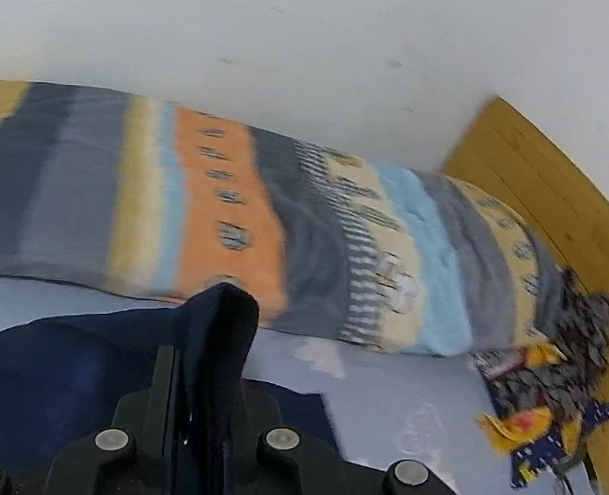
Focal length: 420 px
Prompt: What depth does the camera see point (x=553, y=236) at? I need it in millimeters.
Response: 943 millimeters

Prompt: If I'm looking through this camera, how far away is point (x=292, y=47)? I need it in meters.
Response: 0.852 meters

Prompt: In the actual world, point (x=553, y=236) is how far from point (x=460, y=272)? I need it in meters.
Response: 0.407 meters

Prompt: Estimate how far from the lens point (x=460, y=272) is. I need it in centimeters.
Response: 75.9 centimeters

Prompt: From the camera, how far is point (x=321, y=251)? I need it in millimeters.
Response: 610 millimeters

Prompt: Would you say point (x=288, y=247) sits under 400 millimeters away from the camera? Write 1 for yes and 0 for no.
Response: 0

